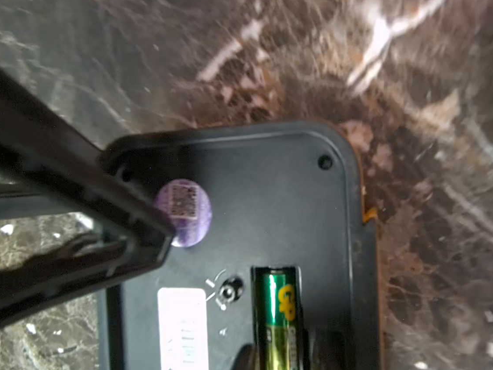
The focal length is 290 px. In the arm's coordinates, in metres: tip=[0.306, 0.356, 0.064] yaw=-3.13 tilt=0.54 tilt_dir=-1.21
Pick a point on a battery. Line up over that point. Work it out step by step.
Battery: at (279, 342)
Spot straight below the gripper: (286, 347)
Gap right in the picture ≈ -0.003 m
Gap up in the picture ≈ 0.001 m
Picture right, in the arm's axes = (cos(yaw), sin(yaw)) = (cos(-3.13), sin(-3.13)) = (-1.000, -0.012)
Picture up, in the arm's axes = (-sin(yaw), cos(yaw)) = (0.012, -1.000)
Move = gap right · picture right + gap up · picture up = -0.003 · (-1.000, -0.012) + 0.001 · (0.012, -1.000) = (0.003, -0.001) m
Target = tip + move = (0.306, 0.356) + (0.003, -0.001) = (0.309, 0.355) m
Length of the move = √(0.003² + (-0.001)²) = 0.003 m
Lined up before moving (within 0.02 m)? 0.003 < 0.02, so yes
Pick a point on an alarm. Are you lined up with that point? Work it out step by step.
Alarm: at (275, 199)
Spot straight below the gripper: (286, 347)
Gap right in the picture ≈ -0.004 m
Gap up in the picture ≈ 0.047 m
Picture right, in the arm's axes = (cos(yaw), sin(yaw)) = (cos(-3.13), sin(-3.13)) = (-1.000, -0.012)
Picture up, in the arm's axes = (-sin(yaw), cos(yaw)) = (0.012, -1.000)
Move = gap right · picture right + gap up · picture up = -0.004 · (-1.000, -0.012) + 0.047 · (0.012, -1.000) = (0.005, -0.047) m
Target = tip + move = (0.306, 0.356) + (0.005, -0.047) = (0.311, 0.309) m
Length of the move = √(0.005² + (-0.047)²) = 0.047 m
Lined up (within 0.02 m)? 0.047 ≥ 0.02, so no
